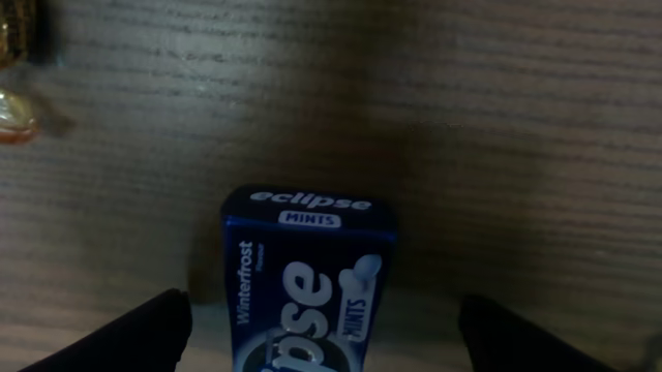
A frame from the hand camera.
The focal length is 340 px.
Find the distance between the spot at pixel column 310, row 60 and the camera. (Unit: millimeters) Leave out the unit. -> 81
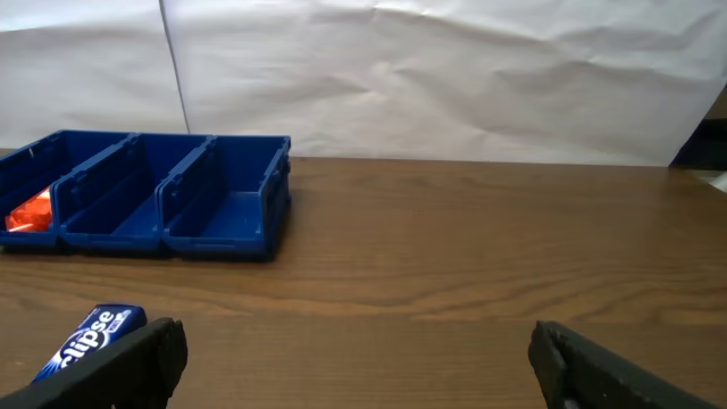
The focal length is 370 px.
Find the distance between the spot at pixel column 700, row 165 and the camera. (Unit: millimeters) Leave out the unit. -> 685
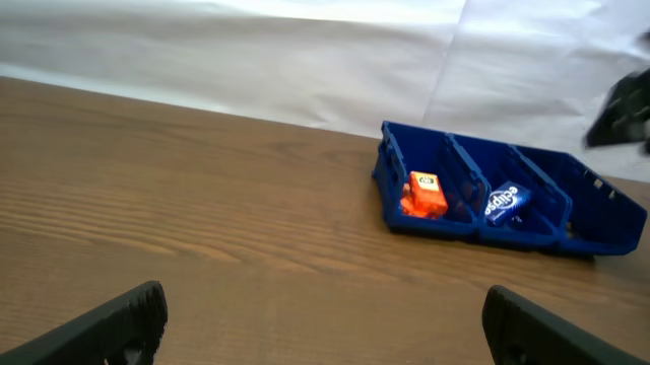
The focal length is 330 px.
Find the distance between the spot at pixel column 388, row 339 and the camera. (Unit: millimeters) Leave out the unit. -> 275
